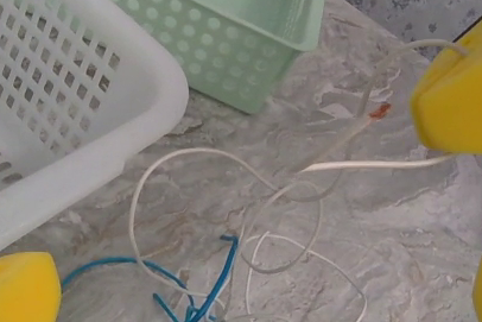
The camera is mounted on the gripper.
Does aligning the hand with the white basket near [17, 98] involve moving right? No
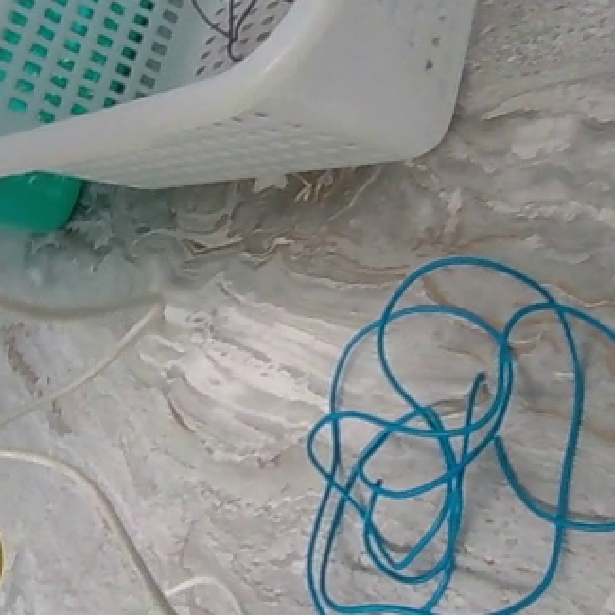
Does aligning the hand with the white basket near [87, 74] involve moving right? No
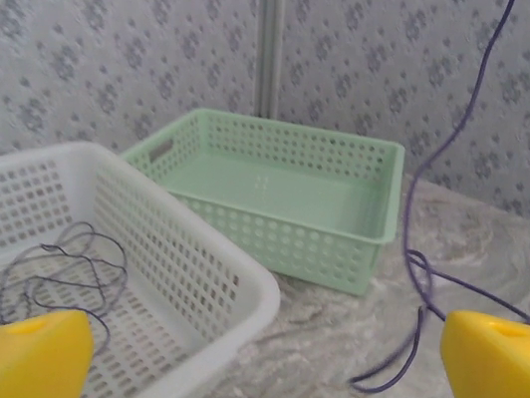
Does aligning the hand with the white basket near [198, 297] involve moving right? No
